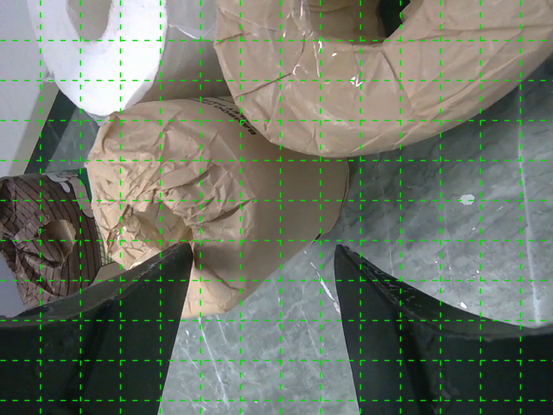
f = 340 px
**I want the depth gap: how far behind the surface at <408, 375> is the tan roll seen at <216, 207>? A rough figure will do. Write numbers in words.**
Two inches.

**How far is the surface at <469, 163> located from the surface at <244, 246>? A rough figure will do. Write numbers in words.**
Five inches.

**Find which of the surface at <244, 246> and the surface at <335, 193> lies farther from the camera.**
The surface at <335, 193>.

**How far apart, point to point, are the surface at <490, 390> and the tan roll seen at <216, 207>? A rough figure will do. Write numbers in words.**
Four inches.

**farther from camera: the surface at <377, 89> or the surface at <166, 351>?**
The surface at <166, 351>.

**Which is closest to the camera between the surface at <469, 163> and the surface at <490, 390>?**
The surface at <490, 390>.

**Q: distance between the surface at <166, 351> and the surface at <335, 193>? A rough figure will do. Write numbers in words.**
Five inches.

